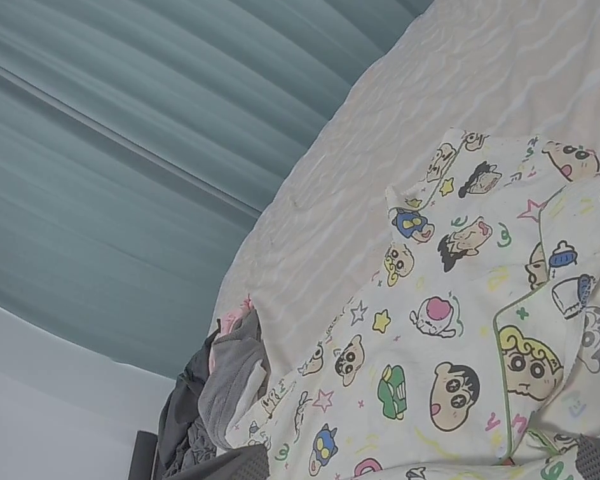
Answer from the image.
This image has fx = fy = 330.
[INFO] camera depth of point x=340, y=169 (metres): 0.752
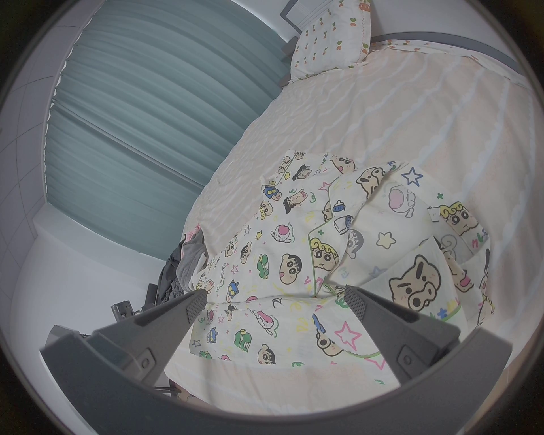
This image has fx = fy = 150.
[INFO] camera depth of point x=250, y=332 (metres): 0.223
